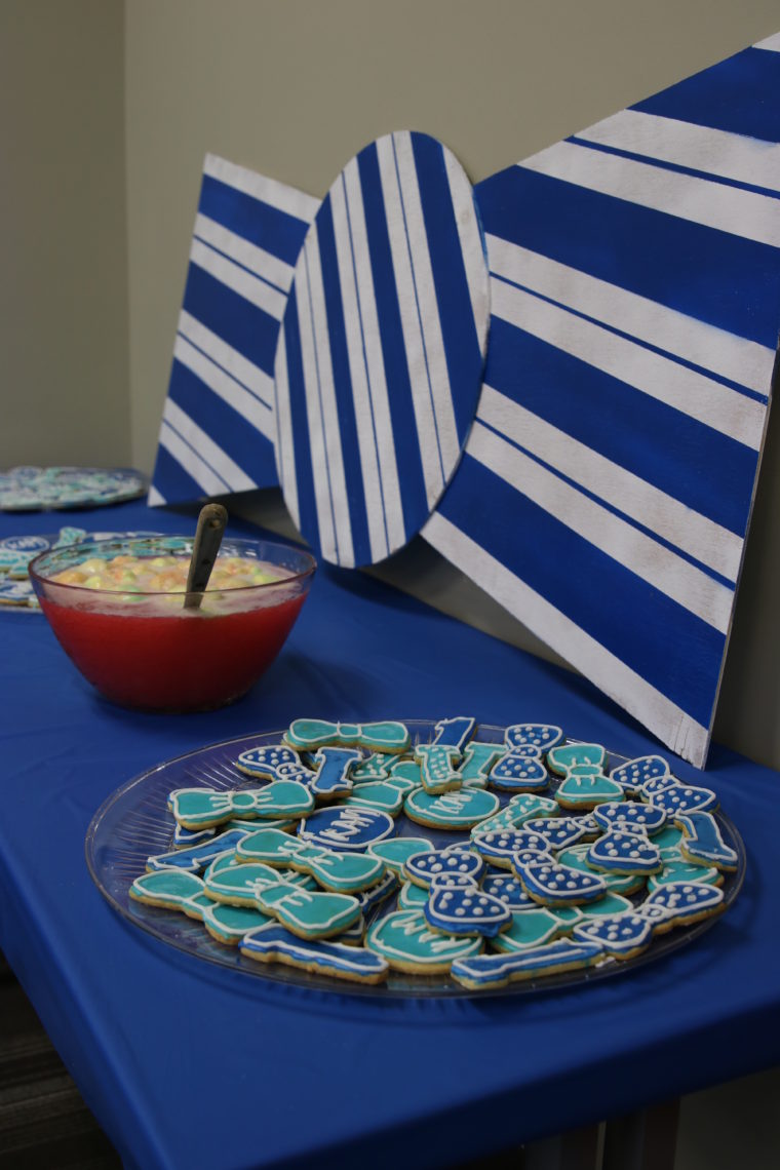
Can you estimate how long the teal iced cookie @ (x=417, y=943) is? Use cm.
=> Probably 6.4 centimetres.
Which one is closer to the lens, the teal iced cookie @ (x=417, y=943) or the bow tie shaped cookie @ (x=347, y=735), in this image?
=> The teal iced cookie, I think.
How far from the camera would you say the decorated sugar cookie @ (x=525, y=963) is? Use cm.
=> The decorated sugar cookie @ (x=525, y=963) sits about 98.0 centimetres away.
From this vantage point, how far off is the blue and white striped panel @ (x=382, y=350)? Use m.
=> The camera is 1.736 metres from the blue and white striped panel @ (x=382, y=350).
